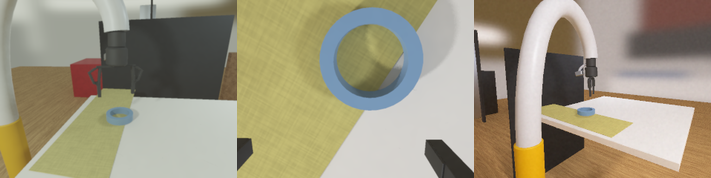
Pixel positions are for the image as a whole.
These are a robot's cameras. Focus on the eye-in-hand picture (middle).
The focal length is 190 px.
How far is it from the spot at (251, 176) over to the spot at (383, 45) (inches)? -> Somewhere around 10.0 inches.
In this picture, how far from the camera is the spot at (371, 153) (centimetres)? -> That's 25.8 centimetres.
